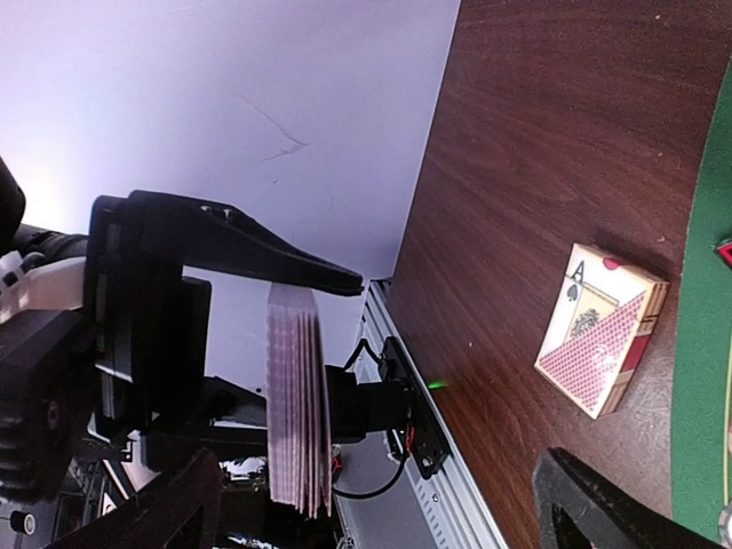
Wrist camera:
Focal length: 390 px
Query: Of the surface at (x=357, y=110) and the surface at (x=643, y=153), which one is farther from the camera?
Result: surface at (x=357, y=110)
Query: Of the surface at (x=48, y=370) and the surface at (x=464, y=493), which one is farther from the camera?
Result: surface at (x=464, y=493)
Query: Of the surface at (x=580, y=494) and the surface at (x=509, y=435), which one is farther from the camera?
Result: surface at (x=509, y=435)
